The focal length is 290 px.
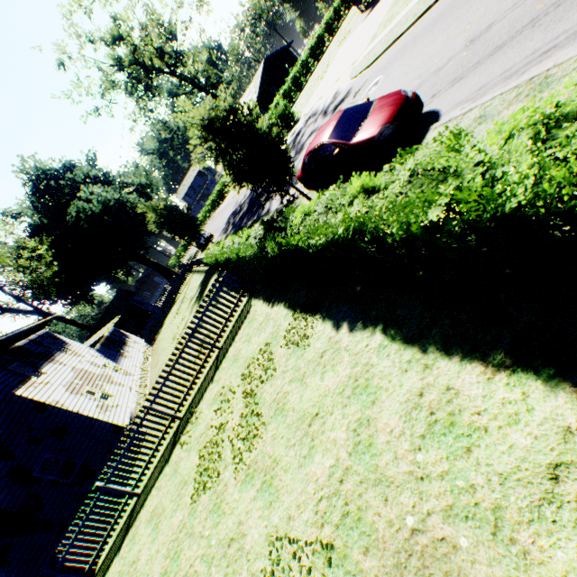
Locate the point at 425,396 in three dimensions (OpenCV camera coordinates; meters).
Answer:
(1.85, 1.46, 3.91)

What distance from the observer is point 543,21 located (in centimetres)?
584

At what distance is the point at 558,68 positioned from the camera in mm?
4754

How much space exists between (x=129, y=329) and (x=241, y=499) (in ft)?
125

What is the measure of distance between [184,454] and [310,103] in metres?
29.5

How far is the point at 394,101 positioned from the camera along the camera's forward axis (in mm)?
7602

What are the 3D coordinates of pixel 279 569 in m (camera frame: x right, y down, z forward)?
(-0.13, 4.27, 4.39)

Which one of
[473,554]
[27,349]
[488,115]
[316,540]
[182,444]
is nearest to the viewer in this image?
[473,554]

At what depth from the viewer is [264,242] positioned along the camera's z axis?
8.06m

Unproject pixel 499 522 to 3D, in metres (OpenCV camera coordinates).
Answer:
(1.98, 2.20, 2.71)

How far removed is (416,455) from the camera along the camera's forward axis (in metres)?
3.61

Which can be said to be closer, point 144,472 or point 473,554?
point 473,554

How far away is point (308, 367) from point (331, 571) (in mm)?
3268

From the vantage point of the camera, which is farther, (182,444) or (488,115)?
(182,444)

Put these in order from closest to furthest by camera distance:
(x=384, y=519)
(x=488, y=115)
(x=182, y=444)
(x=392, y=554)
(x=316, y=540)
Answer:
(x=392, y=554) < (x=384, y=519) < (x=316, y=540) < (x=488, y=115) < (x=182, y=444)

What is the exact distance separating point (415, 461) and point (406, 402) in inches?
28.8

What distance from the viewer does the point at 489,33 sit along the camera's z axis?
7.28 meters

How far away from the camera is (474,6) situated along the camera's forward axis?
8.76m

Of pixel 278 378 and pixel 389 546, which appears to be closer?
pixel 389 546

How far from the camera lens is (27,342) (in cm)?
1778

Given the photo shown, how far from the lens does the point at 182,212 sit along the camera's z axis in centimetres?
2584

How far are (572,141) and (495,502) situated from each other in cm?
324

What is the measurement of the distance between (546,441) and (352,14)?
5068 cm
